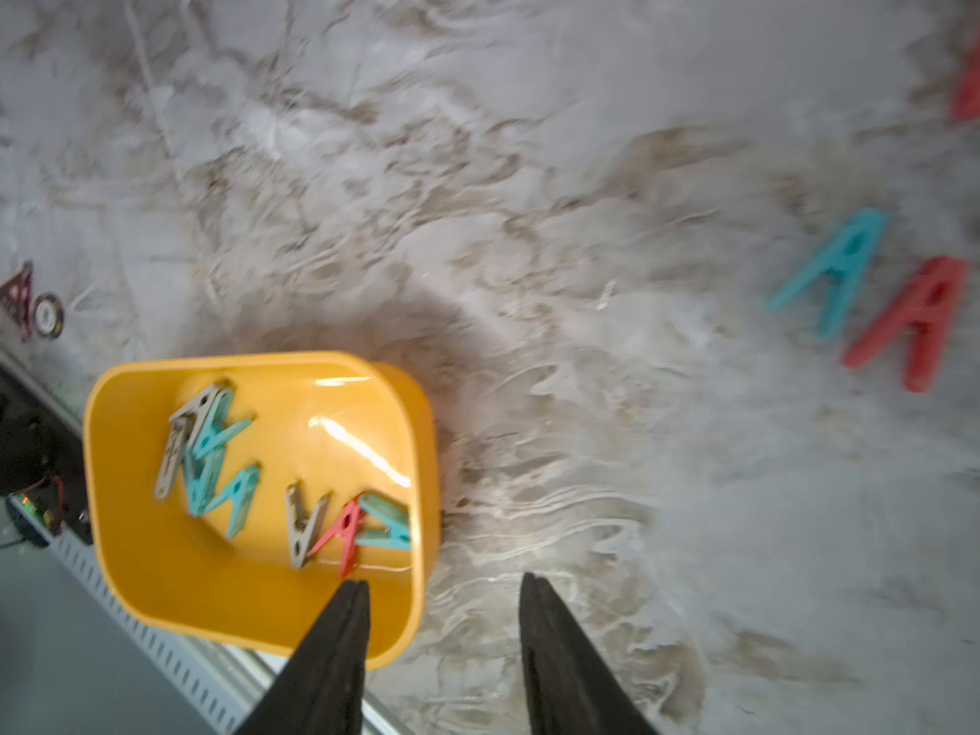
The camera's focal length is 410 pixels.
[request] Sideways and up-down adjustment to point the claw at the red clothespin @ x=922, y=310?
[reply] About 208 mm right and 27 mm up.
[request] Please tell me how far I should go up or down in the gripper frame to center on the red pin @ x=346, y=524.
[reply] Shift 131 mm down.
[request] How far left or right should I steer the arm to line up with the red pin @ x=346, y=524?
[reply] Maybe 71 mm left.
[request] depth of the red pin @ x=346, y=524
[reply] 284 mm, roughly.
